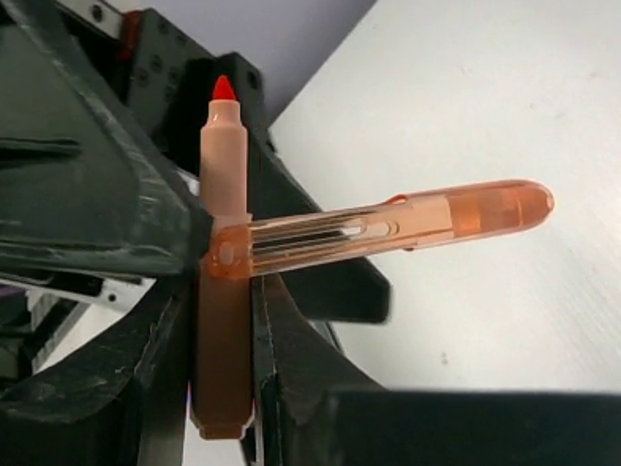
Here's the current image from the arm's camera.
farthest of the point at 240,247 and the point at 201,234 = the point at 240,247
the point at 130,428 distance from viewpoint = 69 millimeters
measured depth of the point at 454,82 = 595 millimeters
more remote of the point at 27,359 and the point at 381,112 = the point at 27,359
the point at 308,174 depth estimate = 706 millimeters
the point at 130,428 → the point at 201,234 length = 45 millimeters
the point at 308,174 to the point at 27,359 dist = 2692 millimeters
